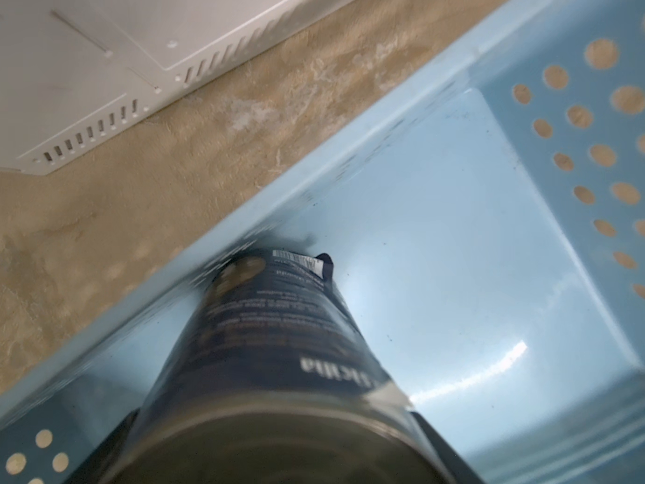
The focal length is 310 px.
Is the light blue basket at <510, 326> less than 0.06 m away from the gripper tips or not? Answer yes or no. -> no
